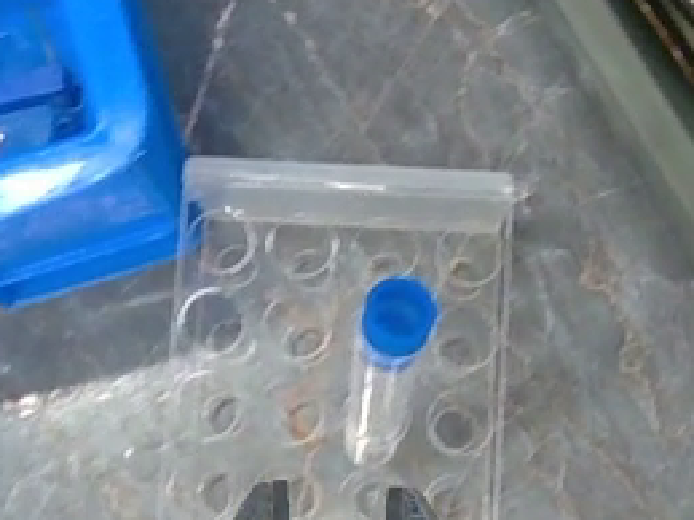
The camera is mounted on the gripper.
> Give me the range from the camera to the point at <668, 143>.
About 210 millimetres
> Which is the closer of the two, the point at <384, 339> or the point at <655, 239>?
The point at <384, 339>
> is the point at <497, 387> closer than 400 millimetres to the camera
Yes
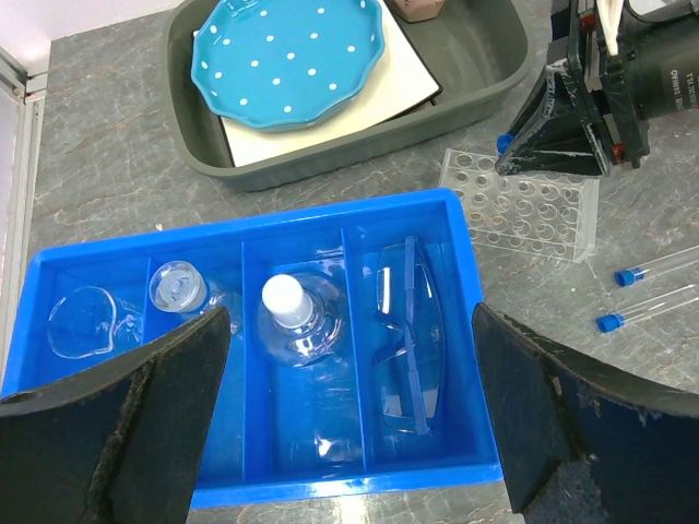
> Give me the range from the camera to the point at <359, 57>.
About 416 millimetres
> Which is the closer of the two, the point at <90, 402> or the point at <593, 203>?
The point at <90, 402>
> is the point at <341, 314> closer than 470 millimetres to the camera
Yes
